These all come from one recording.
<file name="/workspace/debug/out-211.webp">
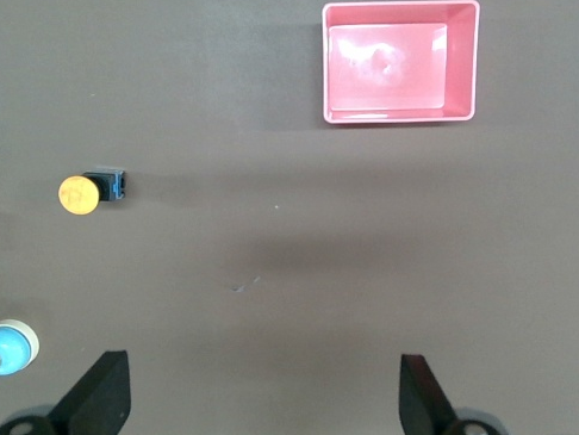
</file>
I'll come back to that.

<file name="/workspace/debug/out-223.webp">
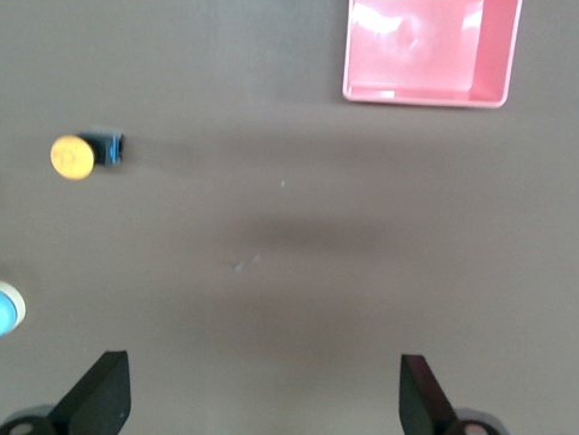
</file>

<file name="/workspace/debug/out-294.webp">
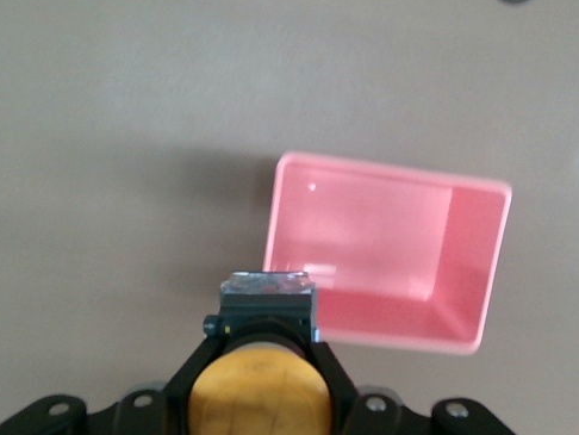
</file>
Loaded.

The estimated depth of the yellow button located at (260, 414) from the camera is 12.3 cm.
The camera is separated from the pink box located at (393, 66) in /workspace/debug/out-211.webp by 48.8 cm.
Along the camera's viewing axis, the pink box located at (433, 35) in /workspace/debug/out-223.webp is 44.5 cm out.
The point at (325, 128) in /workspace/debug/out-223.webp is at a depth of 48.0 cm.
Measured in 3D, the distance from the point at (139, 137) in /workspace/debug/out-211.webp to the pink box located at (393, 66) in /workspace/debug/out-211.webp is 29.1 cm.
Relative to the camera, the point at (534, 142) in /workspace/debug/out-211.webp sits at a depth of 50.7 cm.
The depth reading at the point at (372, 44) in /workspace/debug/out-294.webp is 32.5 cm.
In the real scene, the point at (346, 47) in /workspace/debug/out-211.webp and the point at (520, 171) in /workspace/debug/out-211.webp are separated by 24.4 cm, point to point.
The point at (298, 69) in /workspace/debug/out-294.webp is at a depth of 32.6 cm.
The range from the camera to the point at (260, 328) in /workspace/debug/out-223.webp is 56.0 cm.
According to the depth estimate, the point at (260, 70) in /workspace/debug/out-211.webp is 49.5 cm from the camera.
